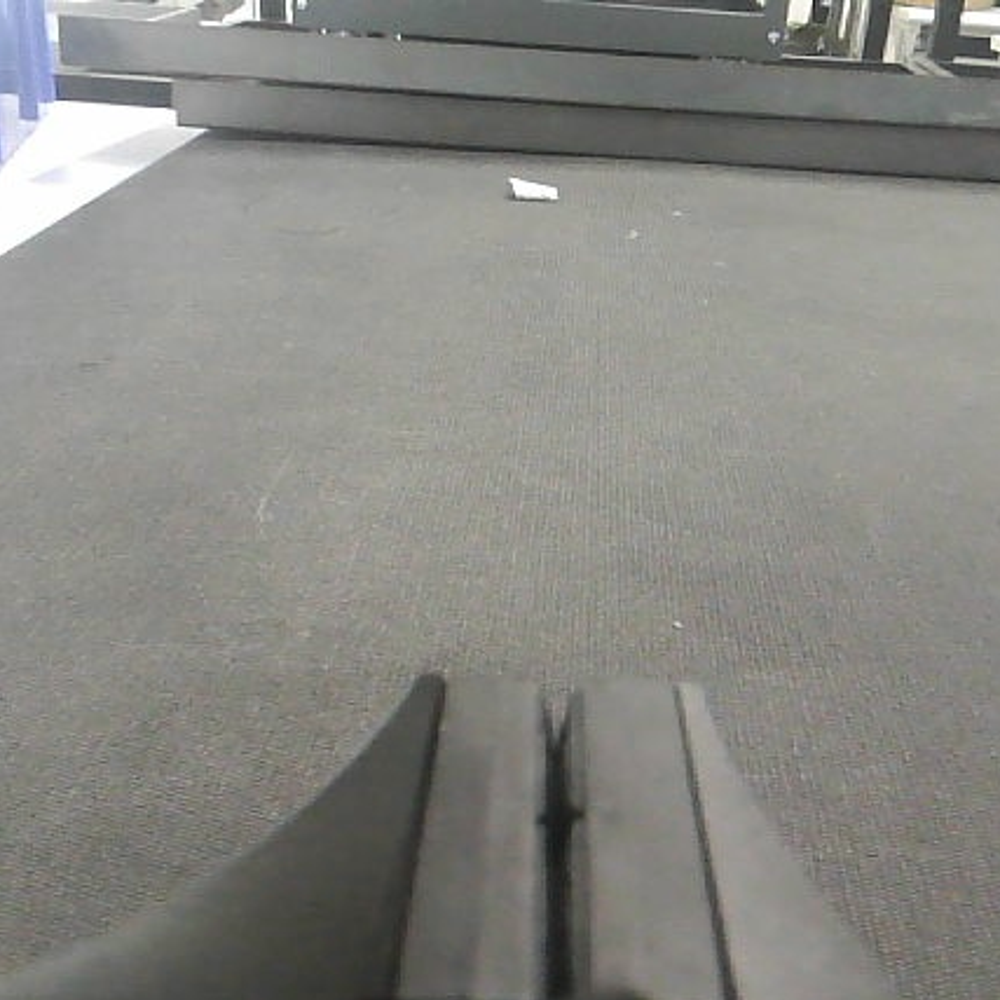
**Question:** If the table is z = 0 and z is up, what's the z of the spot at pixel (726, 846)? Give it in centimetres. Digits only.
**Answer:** 13.2

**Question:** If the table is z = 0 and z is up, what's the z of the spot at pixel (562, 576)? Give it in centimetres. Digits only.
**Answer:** 0.0

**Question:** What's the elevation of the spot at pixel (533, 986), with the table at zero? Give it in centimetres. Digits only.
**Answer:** 13.5

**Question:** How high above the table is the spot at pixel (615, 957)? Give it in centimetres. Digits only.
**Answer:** 13.5

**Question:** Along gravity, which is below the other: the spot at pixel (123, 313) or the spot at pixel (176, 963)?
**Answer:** spot at pixel (123, 313)

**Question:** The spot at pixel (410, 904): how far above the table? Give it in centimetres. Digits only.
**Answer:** 13.6

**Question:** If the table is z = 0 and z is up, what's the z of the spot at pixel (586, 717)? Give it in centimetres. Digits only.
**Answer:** 13.1

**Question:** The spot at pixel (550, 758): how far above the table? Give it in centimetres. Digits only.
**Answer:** 13.1

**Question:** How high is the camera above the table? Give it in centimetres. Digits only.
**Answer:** 19.9

